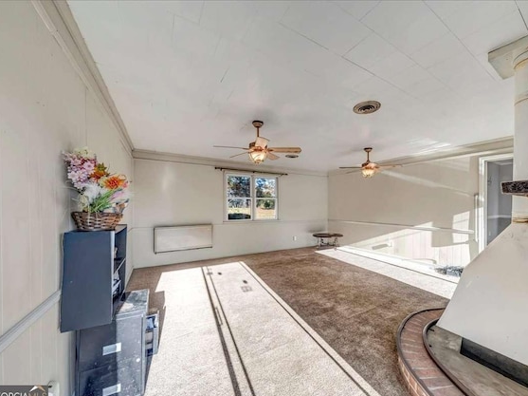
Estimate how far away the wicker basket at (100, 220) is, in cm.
149.1
